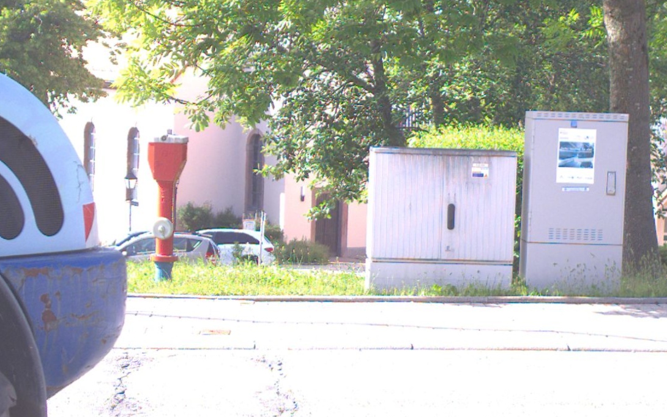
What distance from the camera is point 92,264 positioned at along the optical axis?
6.59 meters

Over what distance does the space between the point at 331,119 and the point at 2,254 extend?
23.1 meters

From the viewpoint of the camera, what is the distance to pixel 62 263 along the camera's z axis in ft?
21.3

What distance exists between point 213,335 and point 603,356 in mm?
2571

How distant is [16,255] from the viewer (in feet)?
20.6

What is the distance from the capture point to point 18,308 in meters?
6.41

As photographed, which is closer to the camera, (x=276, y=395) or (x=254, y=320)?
(x=276, y=395)

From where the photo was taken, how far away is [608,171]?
1617cm

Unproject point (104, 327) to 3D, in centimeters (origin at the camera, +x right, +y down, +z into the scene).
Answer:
(-70, 37, 646)

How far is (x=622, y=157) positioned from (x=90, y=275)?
10.2 metres

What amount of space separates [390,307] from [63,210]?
360 inches

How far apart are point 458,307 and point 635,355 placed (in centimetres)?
229

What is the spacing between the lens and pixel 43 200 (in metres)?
6.42

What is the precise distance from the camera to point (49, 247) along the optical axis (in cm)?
645

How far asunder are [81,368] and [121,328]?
9.1 inches

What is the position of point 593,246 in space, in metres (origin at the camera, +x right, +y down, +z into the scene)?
(2.01, 0.29, 16.20)

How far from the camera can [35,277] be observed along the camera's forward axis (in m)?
6.21

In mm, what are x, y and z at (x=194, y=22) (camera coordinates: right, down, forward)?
(-1120, -1482, 16839)

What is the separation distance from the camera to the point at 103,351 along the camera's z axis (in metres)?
6.47
